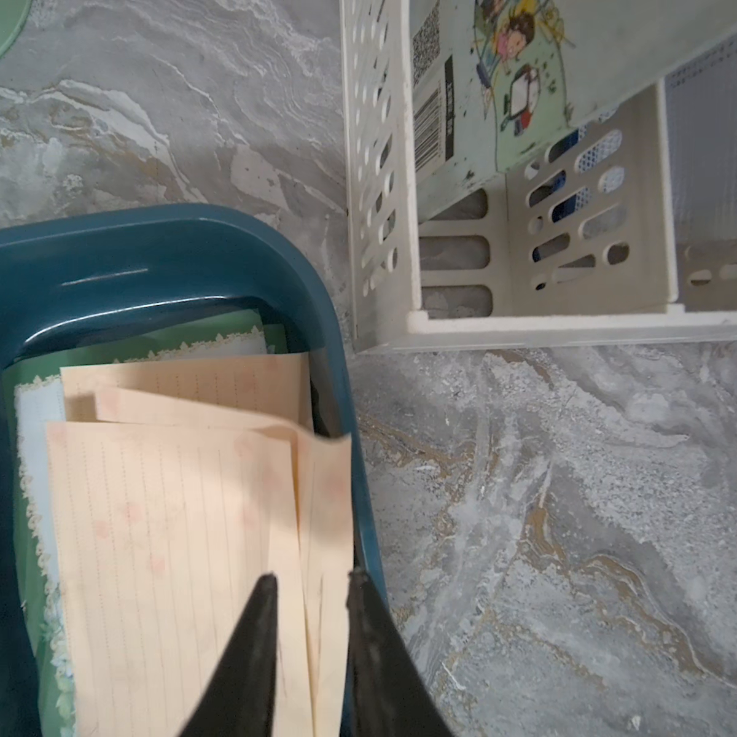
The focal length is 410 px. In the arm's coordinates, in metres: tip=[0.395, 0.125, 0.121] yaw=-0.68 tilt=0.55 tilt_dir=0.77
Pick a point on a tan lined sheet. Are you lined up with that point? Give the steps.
Tan lined sheet: at (171, 502)
Where the gripper would land: (311, 538)
Offset right in the picture ~ -0.053 m
Offset up in the picture ~ 0.005 m
Picture right, in the arm's axes = (cos(yaw), sin(yaw)) = (cos(-0.68), sin(-0.68)) = (0.778, -0.629)
Picture up, in the arm's axes = (-sin(yaw), cos(yaw)) = (0.629, 0.778)
Move = offset right * picture right + offset up * picture up = -0.053 * (0.778, -0.629) + 0.005 * (0.629, 0.778) = (-0.038, 0.037) m
New position = tip + move = (0.395, 0.125) + (-0.038, 0.037) = (0.357, 0.162) m
Length of the move = sqrt((-0.038)**2 + 0.037**2) = 0.053 m
Lined up (within 0.02 m)? 0.053 >= 0.02, so no
